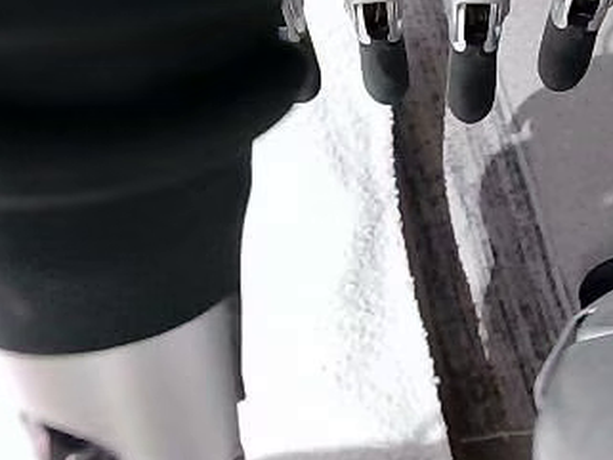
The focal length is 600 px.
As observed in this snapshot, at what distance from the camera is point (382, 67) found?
0.617ft

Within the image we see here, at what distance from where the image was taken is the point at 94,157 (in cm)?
5.7

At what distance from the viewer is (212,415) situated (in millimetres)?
76

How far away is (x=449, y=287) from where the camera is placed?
62.4 centimetres

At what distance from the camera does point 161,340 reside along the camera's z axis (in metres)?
0.067

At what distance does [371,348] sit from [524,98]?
1.078ft

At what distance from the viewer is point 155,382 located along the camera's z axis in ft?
0.229

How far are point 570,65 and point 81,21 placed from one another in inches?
5.99

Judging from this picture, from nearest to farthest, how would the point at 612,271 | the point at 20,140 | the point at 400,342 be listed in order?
the point at 20,140
the point at 400,342
the point at 612,271

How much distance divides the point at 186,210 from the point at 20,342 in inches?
0.84

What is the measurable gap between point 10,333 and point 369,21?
0.138 metres

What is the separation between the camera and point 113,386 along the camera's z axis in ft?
0.224

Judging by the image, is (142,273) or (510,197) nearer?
(142,273)

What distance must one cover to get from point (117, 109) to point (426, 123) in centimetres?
58.6

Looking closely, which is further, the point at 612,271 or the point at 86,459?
the point at 612,271

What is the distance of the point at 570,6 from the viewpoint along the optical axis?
0.147m

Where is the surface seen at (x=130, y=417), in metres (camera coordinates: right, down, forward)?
(-0.019, 0.021, 0.070)

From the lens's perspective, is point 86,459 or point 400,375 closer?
point 86,459

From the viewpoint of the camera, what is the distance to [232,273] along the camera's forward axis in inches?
2.87

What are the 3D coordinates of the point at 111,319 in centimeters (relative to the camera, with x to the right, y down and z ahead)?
(-2.0, 0.9, 6.6)

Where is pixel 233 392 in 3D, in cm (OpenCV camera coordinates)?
(-0.9, 2.1, 7.9)

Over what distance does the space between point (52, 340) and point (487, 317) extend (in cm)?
58.8

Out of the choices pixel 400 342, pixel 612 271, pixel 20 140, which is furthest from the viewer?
pixel 612 271
